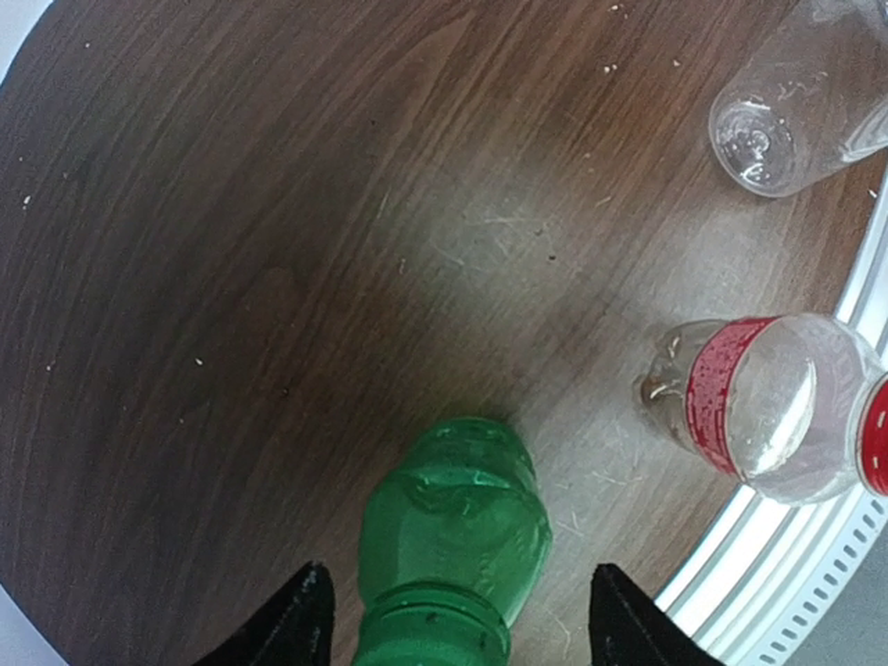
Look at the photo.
> To measure how far the bottle at (x=779, y=398) is from the gripper, holding the tape's zero end at the gripper, which way would the tape run as seen from the camera, right or left?
right
> If a horizontal line swept up the image from its bottom edge, which would it touch first, the bottle at (x=779, y=398) or the green cap at (x=423, y=625)?
the green cap
> After a horizontal flip (left swapped with right), which half of the image would the bottle at (x=779, y=398) be in, left or right?
left
